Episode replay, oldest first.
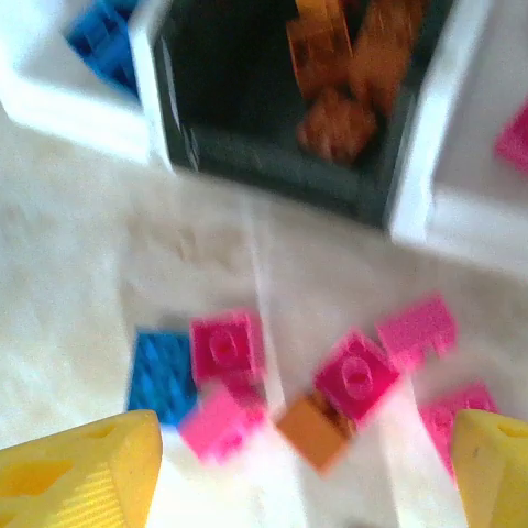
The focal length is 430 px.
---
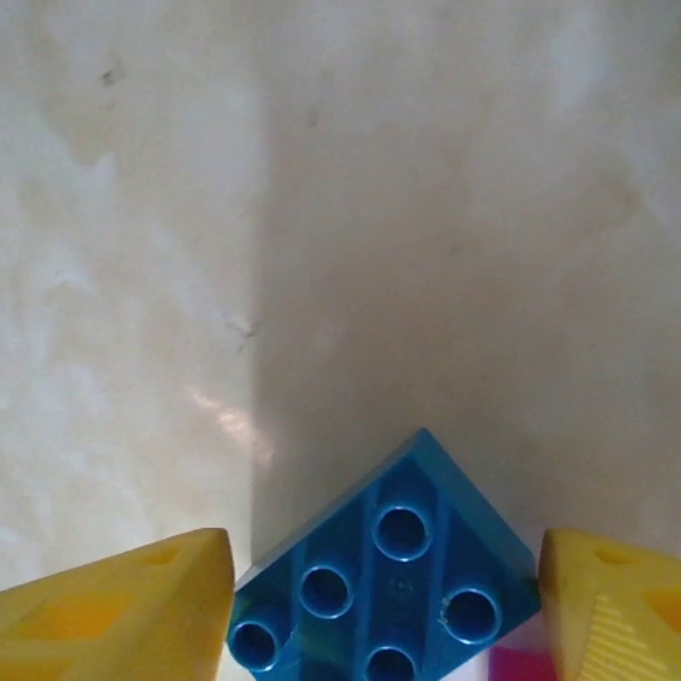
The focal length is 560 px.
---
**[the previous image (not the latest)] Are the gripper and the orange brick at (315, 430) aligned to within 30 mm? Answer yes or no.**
No

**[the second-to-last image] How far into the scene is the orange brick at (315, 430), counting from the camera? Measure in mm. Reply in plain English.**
Close to 187 mm.

